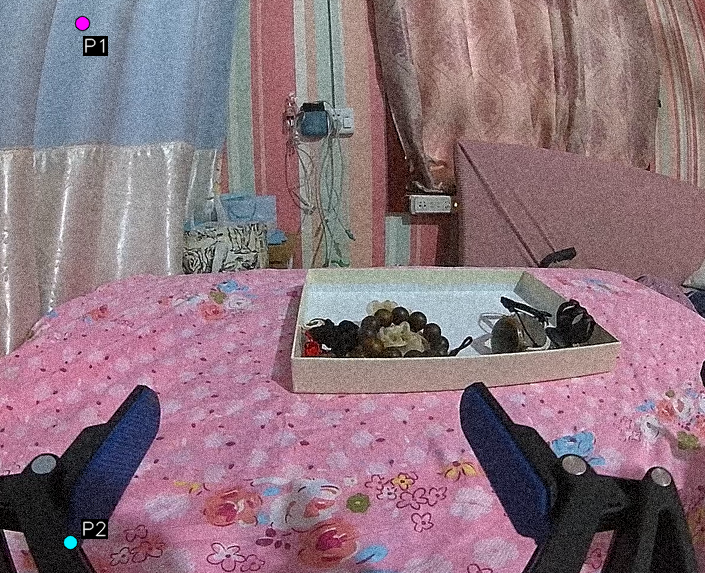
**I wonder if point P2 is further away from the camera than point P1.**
no

